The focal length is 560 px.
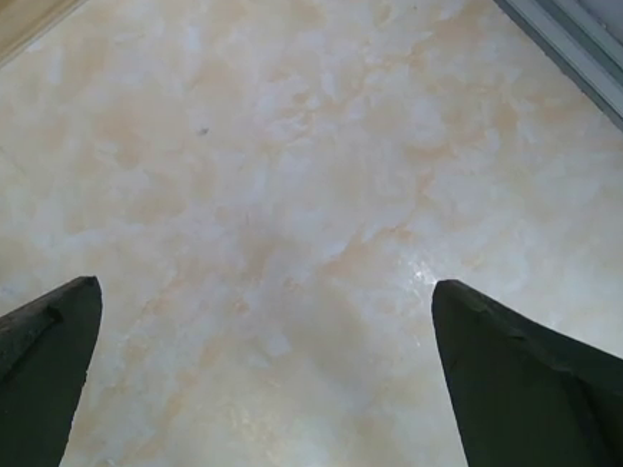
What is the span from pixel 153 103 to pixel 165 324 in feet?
0.401

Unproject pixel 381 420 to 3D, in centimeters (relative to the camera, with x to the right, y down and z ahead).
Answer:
(3.4, 9.1, 28.0)

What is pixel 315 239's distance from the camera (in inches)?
11.58

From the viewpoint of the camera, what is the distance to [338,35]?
30.9 cm

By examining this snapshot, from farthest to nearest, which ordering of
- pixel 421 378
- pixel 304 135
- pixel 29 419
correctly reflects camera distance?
pixel 304 135 > pixel 421 378 > pixel 29 419

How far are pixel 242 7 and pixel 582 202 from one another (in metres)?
0.210

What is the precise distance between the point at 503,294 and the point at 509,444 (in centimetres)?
18.7

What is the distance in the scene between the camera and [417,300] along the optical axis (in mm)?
287

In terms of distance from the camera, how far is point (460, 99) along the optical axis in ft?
0.984

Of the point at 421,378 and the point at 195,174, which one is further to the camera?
the point at 195,174

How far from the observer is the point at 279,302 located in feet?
0.953

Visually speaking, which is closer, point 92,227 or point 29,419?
point 29,419

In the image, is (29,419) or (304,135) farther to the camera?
(304,135)

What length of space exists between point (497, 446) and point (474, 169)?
0.664 feet

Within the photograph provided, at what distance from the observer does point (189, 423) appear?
28.5 centimetres

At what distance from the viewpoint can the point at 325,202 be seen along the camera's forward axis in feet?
0.972

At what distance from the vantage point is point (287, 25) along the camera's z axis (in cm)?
31.1

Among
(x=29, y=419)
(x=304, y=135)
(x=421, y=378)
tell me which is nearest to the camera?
(x=29, y=419)

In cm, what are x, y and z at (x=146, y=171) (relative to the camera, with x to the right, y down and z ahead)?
(-9.1, -3.4, 30.4)

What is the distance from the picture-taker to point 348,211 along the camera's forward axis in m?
0.295

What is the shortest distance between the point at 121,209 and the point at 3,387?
0.215 m

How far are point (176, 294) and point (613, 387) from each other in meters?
0.240

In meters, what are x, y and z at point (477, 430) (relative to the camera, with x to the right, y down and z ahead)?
(0.036, 0.042, 0.124)
